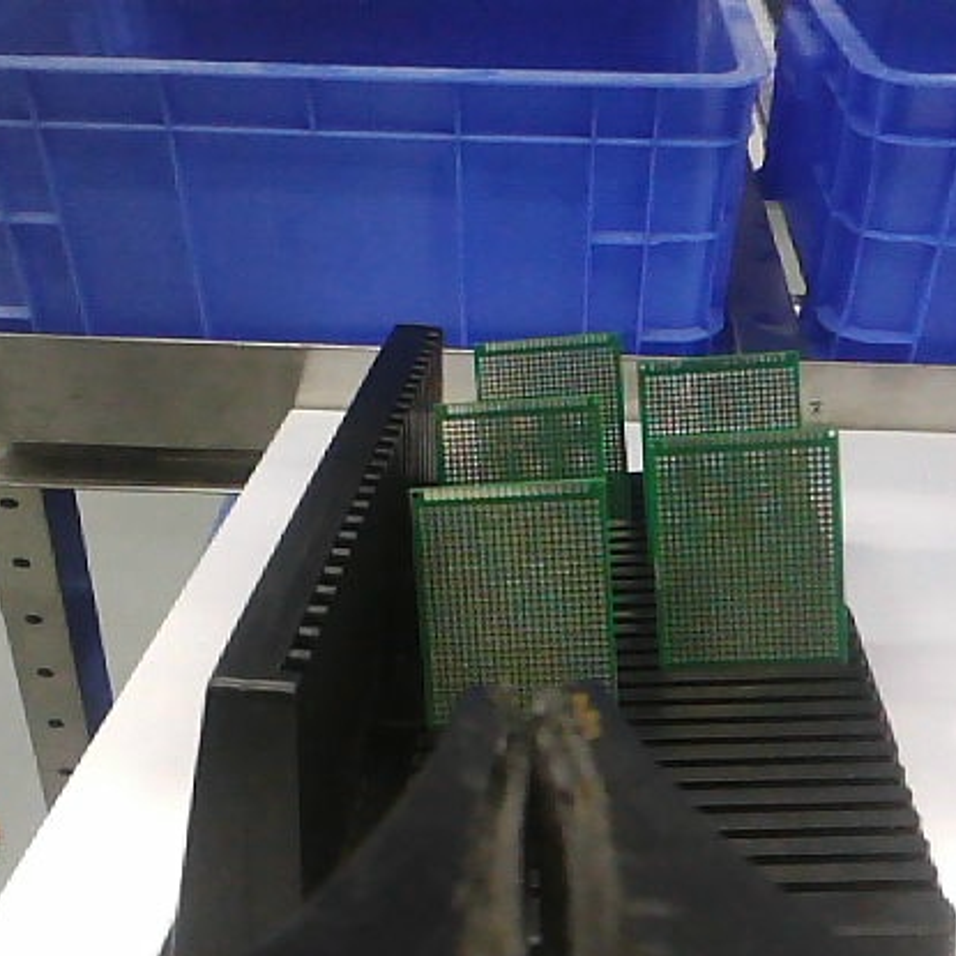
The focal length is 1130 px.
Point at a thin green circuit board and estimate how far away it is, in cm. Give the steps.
Position in the image: (512, 565)
Edge pixels: (420, 607), (611, 594)
Apparent span = √((611 − 420)² + (607 − 594)²) = 191 px
Real span ≈ 5.6 cm
Distance = focal length × real span ÷ apparent span = 1130 × 5.6 ÷ 191 = 33.1 cm
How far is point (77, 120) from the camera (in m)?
0.509
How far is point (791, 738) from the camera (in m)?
0.327
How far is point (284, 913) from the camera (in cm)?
26.7
